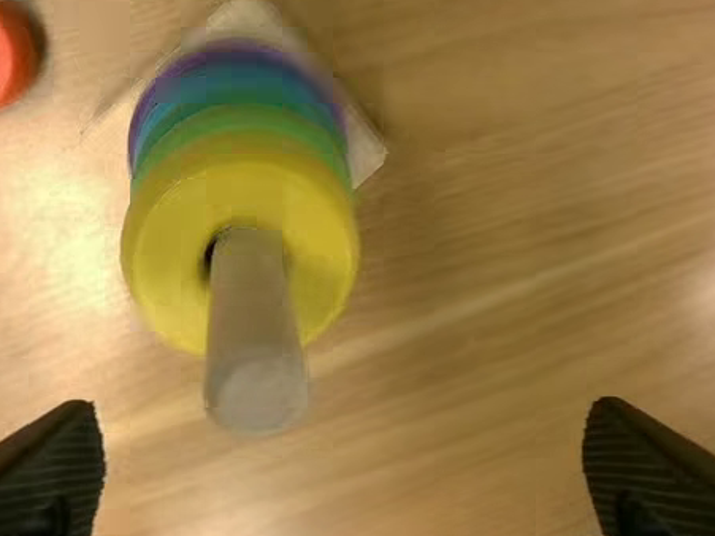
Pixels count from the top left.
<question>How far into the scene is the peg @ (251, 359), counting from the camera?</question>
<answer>7.7 cm</answer>
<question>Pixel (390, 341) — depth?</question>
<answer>30.1 cm</answer>
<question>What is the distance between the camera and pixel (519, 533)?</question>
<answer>36.8 cm</answer>
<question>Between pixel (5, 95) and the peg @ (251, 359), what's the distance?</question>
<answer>19.0 cm</answer>
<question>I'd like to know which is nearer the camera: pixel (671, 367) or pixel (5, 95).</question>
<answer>Pixel (5, 95)</answer>
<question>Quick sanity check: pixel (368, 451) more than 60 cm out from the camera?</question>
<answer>No</answer>
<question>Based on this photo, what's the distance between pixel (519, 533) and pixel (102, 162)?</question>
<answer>30.2 cm</answer>
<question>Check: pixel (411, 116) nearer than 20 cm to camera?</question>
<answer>No</answer>
